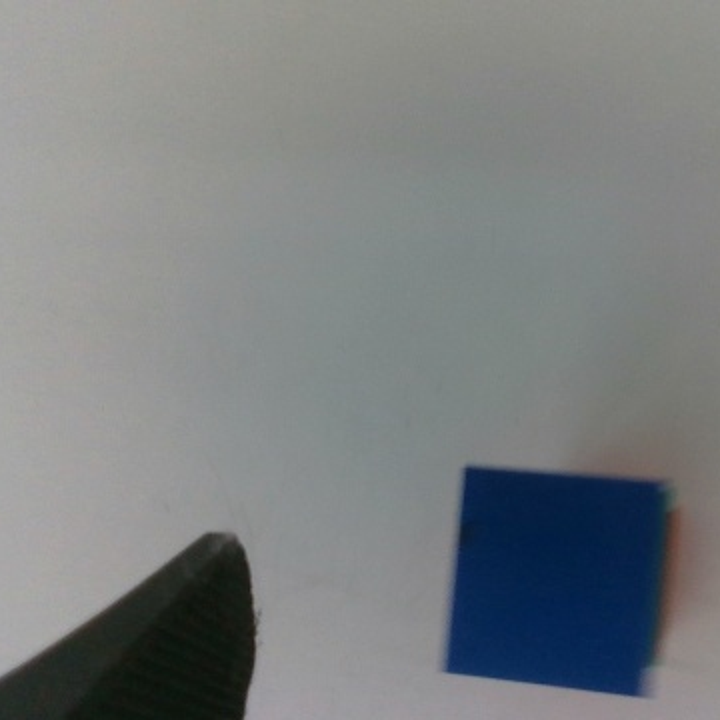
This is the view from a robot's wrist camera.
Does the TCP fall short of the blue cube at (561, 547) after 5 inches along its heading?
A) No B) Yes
A
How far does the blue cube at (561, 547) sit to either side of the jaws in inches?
Right by 0.6 inches
